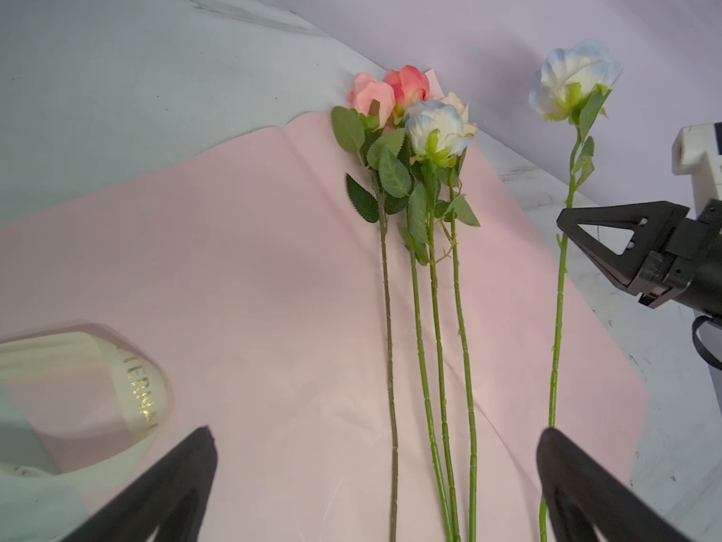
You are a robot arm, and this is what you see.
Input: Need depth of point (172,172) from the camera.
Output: 28.4 centimetres.
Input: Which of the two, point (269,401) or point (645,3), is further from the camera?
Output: Point (645,3).
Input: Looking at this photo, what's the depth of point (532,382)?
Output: 36.8 centimetres.
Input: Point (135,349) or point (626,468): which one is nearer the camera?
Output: Point (135,349).
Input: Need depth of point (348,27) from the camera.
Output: 42.9 centimetres.
